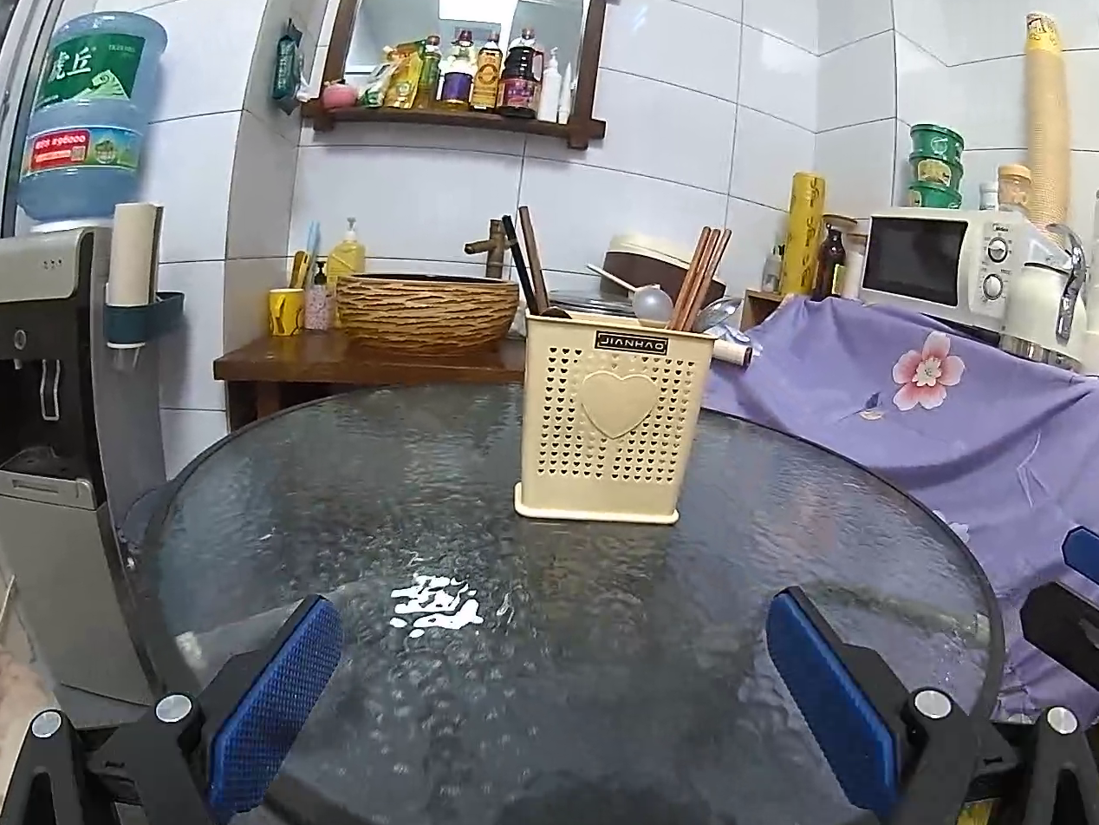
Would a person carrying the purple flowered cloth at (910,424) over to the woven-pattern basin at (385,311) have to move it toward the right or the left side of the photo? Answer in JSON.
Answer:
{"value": "left"}
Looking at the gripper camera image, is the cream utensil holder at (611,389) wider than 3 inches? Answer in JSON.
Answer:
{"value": true}
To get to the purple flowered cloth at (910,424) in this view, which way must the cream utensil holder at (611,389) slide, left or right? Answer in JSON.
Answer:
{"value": "right"}
